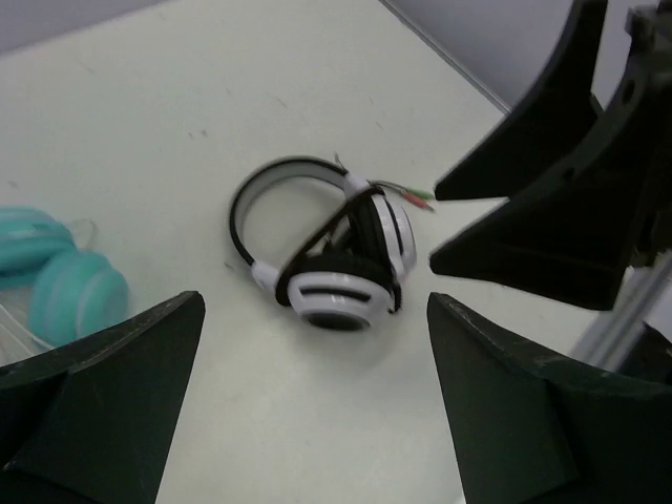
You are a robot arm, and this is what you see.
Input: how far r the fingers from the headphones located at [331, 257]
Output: 212mm
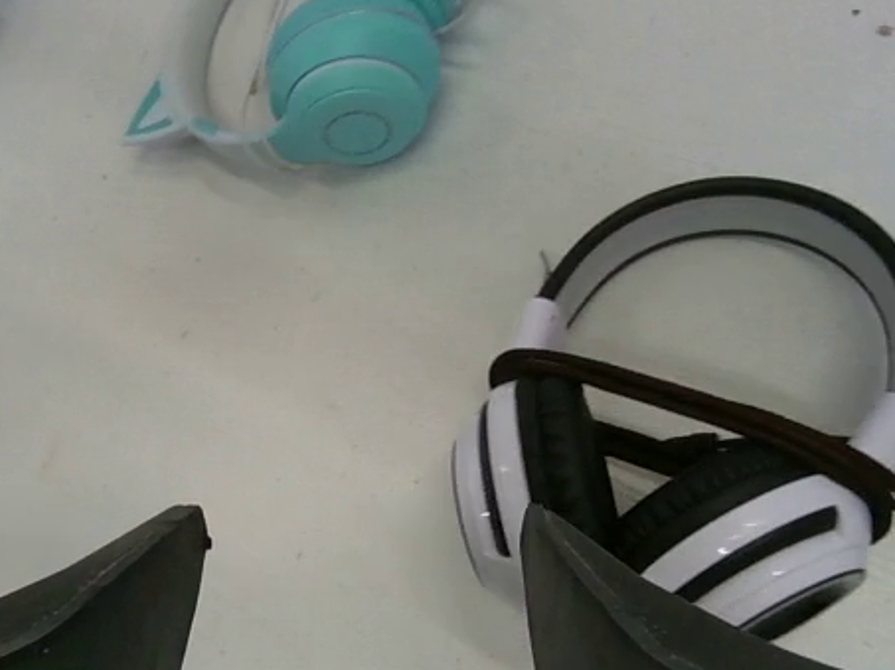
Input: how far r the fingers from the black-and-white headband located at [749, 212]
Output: 274mm
